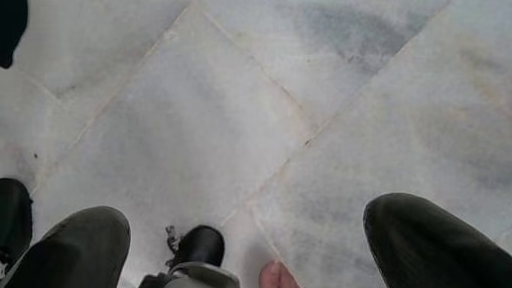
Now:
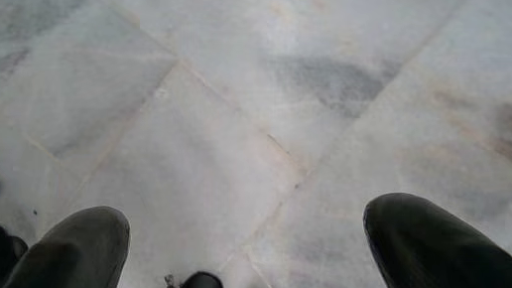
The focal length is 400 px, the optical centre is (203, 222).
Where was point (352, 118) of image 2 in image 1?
[370, 74]
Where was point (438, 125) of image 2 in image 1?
[459, 86]
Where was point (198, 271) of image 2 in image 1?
[200, 224]
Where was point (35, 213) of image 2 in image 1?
[35, 156]
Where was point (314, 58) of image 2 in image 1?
[335, 5]
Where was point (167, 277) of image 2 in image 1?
[168, 228]
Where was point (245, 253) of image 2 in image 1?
[249, 209]
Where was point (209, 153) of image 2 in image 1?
[218, 103]
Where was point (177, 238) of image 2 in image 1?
[180, 190]
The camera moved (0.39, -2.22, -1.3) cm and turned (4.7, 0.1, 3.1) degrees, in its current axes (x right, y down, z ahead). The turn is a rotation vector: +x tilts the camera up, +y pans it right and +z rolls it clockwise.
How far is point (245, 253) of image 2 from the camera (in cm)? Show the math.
Same point in image 1: (249, 209)
Lens distortion: small
With the camera's turn undone = (249, 209) rotated by (-4.7, -0.1, -3.1) degrees = (248, 239)
Parallax in y = 239 - 253 = -14 px
Pixels from centre = 239 - 222 = 17 px
Depth = (focal length · move down - pixels from centre · move ahead) / parallax = (400 · (-2.22) - 17 · (-1.3)) / (-14) = (-888 - (-22.1)) / (-14) = -865.9 / (-14) = 61.9 cm
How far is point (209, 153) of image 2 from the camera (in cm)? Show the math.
Same point in image 1: (218, 103)
Lens distortion: small
With the camera's turn undone = (218, 103) rotated by (-4.7, -0.1, -3.1) degrees = (212, 137)
Parallax in y = 137 - 153 = -16 px
Pixels from centre = 137 - 222 = -85 px
Depth = (focal length · move down - pixels from centre · move ahead) / parallax = (400 · (-2.22) - (-85) · (-1.3)) / (-16) = (-888 - 110.5) / (-16) = -998.5 / (-16) = 62.4 cm
